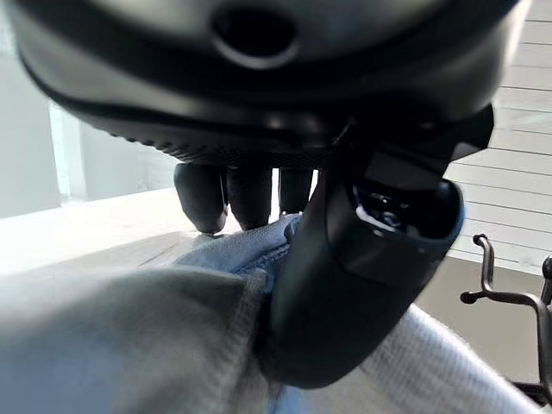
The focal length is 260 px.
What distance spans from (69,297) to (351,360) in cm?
11.1

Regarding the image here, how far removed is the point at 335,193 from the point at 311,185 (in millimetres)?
68

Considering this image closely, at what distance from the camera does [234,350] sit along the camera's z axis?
0.097m

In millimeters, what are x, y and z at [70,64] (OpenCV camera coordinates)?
(-43, -30, 51)

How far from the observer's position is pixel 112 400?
82 millimetres

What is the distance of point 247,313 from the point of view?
0.339 feet

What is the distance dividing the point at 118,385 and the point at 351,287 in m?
0.083

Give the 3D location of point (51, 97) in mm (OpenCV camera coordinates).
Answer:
(-56, -28, 61)

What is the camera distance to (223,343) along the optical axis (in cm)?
9.8

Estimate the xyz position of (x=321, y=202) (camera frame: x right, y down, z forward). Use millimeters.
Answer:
(9, -4, 71)

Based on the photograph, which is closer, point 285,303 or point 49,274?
point 285,303

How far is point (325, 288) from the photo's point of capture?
72 mm

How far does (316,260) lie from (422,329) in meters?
0.063

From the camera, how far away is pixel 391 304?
0.231 ft

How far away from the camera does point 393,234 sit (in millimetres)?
59

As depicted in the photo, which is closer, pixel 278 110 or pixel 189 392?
pixel 278 110

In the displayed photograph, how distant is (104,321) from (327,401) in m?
0.090

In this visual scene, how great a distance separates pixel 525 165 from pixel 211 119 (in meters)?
1.076

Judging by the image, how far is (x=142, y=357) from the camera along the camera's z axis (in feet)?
0.304

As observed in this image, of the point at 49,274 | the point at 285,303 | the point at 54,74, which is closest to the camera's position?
the point at 54,74

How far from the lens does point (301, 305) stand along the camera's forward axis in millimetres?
77

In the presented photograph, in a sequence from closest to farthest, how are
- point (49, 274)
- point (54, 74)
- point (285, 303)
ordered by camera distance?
1. point (54, 74)
2. point (285, 303)
3. point (49, 274)

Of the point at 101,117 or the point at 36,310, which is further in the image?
the point at 36,310
